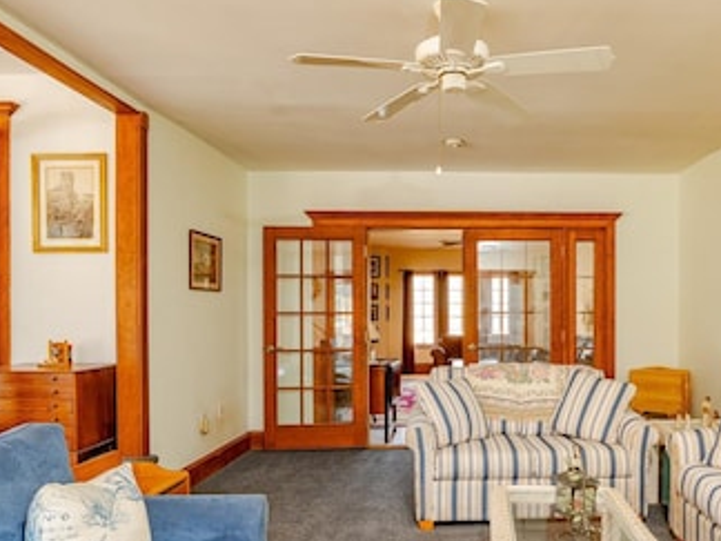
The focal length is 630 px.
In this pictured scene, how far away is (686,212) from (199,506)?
4.77 m

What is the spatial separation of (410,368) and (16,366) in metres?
7.41

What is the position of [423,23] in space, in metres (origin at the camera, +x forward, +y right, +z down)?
(2.76, 0.29, -1.04)

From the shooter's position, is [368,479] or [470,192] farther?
[470,192]

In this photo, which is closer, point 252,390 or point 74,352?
point 74,352

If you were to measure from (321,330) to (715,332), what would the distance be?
3371mm

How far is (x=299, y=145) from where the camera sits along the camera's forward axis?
4.96 metres

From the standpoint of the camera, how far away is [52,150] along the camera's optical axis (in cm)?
428

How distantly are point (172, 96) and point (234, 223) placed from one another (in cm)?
179

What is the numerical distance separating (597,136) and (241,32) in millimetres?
2555

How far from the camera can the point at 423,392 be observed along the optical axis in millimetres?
3718

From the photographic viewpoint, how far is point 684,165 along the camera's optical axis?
16.7ft

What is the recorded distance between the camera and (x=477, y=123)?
13.4 ft

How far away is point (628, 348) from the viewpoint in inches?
212

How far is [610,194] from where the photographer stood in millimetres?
5495

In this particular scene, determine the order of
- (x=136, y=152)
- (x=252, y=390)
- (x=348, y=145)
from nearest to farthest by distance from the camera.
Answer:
(x=136, y=152)
(x=348, y=145)
(x=252, y=390)

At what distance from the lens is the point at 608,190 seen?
18.0ft

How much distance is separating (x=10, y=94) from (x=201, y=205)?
4.18 ft

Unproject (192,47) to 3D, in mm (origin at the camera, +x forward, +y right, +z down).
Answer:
(3211, -742, -1020)

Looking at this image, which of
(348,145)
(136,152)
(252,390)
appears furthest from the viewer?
(252,390)

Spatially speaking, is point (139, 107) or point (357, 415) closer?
point (139, 107)

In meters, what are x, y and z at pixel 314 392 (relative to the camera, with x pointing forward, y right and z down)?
(5.77, -0.38, 1.12)

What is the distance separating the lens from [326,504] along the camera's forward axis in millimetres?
3984
